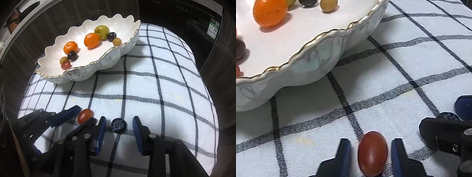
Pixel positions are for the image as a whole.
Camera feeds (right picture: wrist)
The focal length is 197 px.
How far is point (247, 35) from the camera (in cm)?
20.2
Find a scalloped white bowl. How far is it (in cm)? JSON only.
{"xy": [322, 56], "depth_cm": 10.6}
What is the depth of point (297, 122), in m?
0.141
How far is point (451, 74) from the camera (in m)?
0.166
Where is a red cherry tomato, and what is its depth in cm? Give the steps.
Position in the image: (372, 157)
Edges: (357, 154), (387, 154)
Size in the image = 387 - 357 = 30 px
Real size: about 1.8 cm
Distance = focal length * real size / size in the image = 197 * 1.8 / 30 = 11.8 cm
